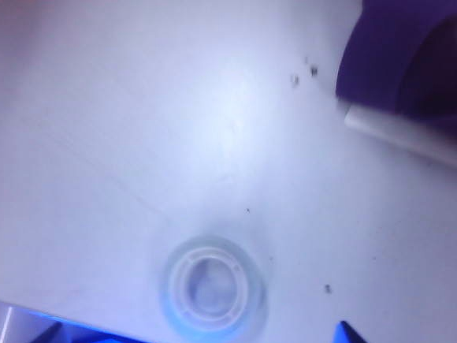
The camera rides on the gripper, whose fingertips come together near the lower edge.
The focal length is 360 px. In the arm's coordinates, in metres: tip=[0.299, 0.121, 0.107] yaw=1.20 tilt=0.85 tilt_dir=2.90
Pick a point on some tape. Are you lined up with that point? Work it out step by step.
Tape: pixel (209, 291)
Going straight down, the gripper lands at: (242, 313)
Gap right in the picture ≈ -0.017 m
Gap up in the picture ≈ 0.010 m
Picture right, in the arm's axes = (cos(yaw), sin(yaw)) = (cos(1.20), sin(1.20)) = (0.362, 0.932)
Picture up, in the arm's axes = (-sin(yaw), cos(yaw)) = (-0.932, 0.362)
Move = gap right × picture right + gap up × picture up = -0.017 × (0.362, 0.932) + 0.010 × (-0.932, 0.362) = (-0.015, -0.012) m
Target = tip + move = (0.299, 0.121) + (-0.015, -0.012) = (0.284, 0.109) m
Length of the move = √((-0.015)² + (-0.012)²) = 0.019 m
Lined up (within 0.02 m)? 0.019 < 0.02, so yes
